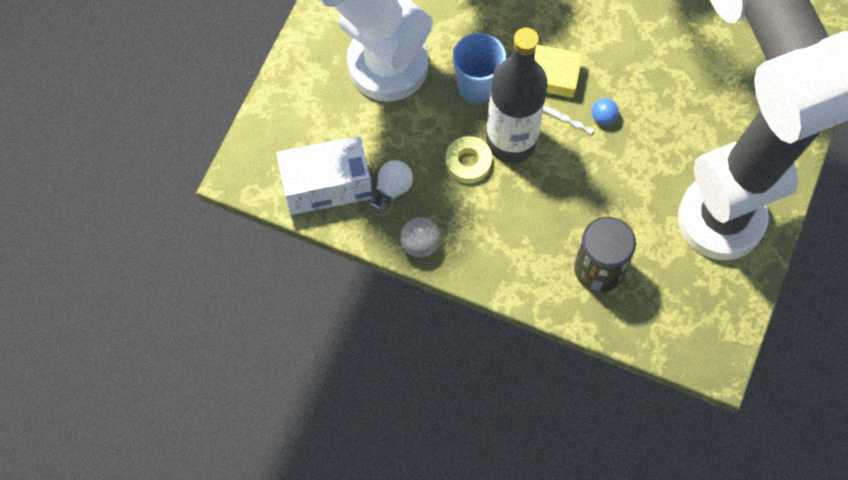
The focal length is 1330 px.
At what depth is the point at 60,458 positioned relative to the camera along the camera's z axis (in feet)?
8.894

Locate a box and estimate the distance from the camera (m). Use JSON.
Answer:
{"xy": [325, 175], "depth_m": 1.877}

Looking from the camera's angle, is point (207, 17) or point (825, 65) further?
point (207, 17)

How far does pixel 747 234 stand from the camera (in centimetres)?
188.6

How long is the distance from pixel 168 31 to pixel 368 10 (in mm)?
1447

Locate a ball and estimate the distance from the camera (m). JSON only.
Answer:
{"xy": [605, 111], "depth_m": 1.954}

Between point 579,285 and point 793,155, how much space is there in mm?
402

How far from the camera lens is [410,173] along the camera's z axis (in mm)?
1918

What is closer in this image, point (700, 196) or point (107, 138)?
point (700, 196)

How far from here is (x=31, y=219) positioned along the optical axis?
2901 mm

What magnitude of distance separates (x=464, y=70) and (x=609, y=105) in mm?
223

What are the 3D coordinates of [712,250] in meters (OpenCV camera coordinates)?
(0.407, 0.015, 1.882)

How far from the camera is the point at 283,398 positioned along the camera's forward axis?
275.7 centimetres

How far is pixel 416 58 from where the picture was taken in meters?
1.988

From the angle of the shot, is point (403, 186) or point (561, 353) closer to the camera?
point (403, 186)

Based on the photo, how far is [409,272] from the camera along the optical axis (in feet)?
6.242

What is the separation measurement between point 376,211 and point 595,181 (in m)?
0.325

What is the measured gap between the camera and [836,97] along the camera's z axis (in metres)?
1.450

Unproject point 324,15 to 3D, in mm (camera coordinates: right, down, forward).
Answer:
(-153, -346, 2055)
